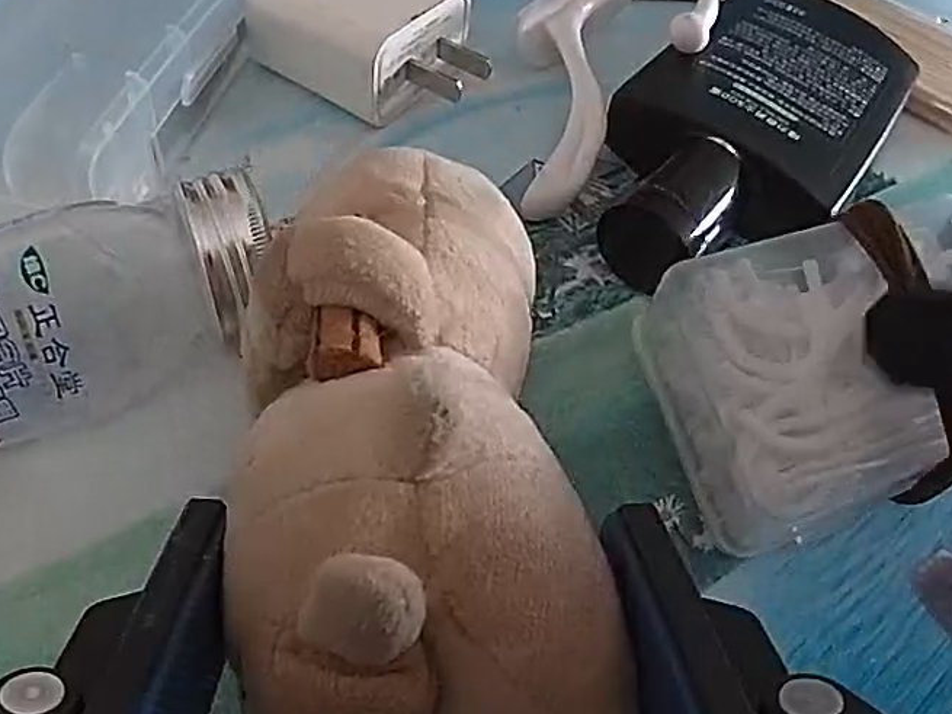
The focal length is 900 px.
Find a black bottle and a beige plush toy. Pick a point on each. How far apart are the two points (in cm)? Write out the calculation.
Black bottle: pixel (755, 134), depth: about 18.9 cm
Beige plush toy: pixel (423, 601), depth: about 9.0 cm
Difference across the image: about 10.1 cm
Depth difference = 18.9 - 9.0 = 9.9 cm
Distance = sqrt(difference across the image^2 + depth difference^2) = sqrt(10.1^2 + 9.9^2) = 14.1 cm
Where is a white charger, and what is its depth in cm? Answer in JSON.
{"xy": [366, 29], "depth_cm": 20.3}
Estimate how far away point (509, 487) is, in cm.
9.9
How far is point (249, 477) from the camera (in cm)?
10.4
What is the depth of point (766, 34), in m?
0.220
